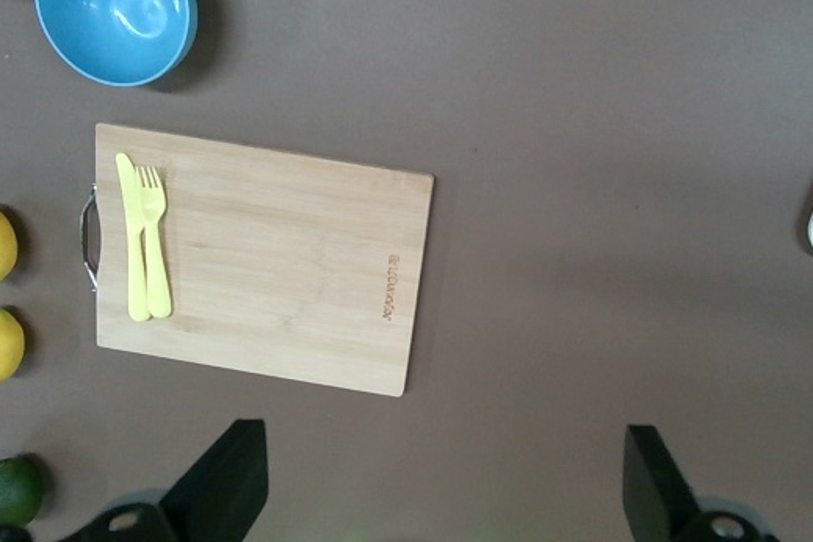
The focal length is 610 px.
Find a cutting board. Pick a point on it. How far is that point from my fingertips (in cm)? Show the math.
Where the fingertips would meet: at (446, 458), depth ≈ 16.4 cm
Cutting board: at (293, 249), depth ≈ 60.7 cm
Ahead = object depth − fingertip depth = 60.7 − 16.4 = 44.3 cm
Right of the fingertips ≈ -18.0 cm
Down from the fingertips ≈ -4.2 cm
Straight-line distance = √(ahead² + right² + down²) = √(44.3² + (-18.0)² + (-4.2)²) = 48.0 cm
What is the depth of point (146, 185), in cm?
59.2
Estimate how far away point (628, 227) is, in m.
0.60
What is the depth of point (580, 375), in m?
0.64
